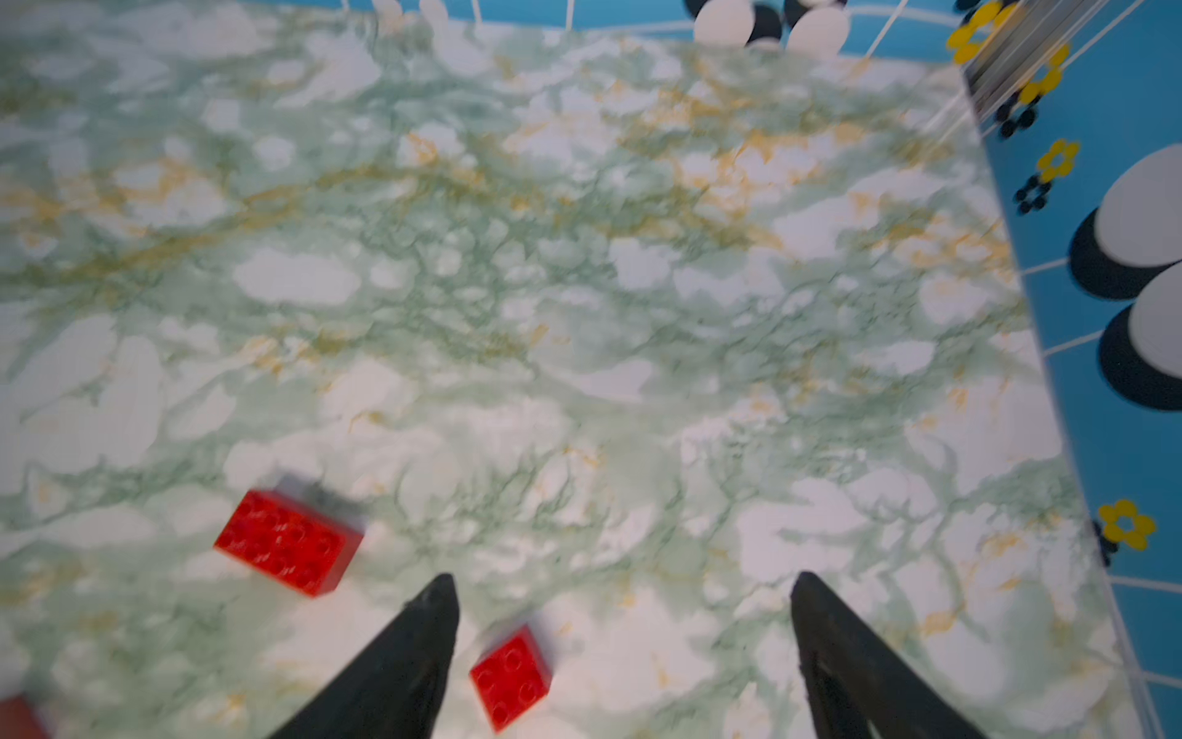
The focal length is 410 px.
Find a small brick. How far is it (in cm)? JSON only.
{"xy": [277, 534], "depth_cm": 22.8}
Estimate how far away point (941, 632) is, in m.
0.253
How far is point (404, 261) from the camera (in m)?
0.298
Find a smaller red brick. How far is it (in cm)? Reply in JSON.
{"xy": [511, 675], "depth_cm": 22.0}
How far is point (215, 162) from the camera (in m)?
0.307
